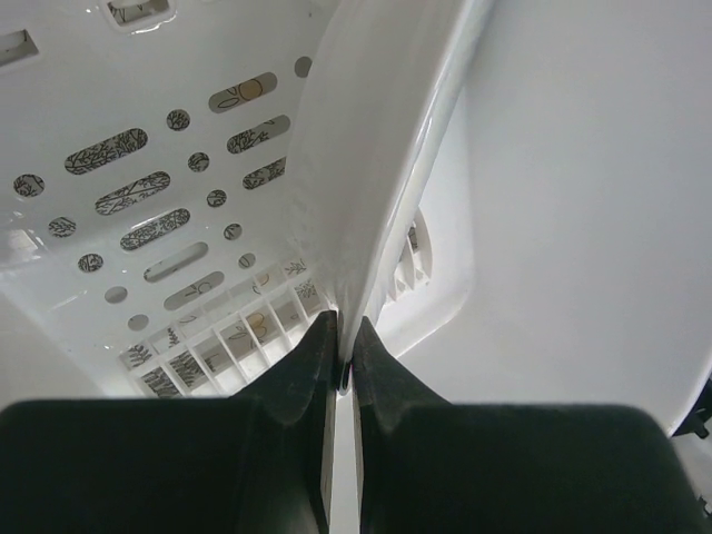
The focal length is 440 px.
1. If you measured from the camera, how much farther would point (480, 322) be than point (217, 166)? Tell me briefly.
Something like 13.8 cm.
2. If you measured from the camera, how much farther would point (559, 344) be than point (94, 58)? Tell me briefly.
Something like 13.4 cm.
3. If you measured from the camera, how much farther would point (463, 368) be than point (699, 307)? Tell me briefly.
Something like 11.1 cm.
4. Report the depth value at point (663, 114). Answer in a sentence.
Point (663, 114) sits about 16.4 cm away.
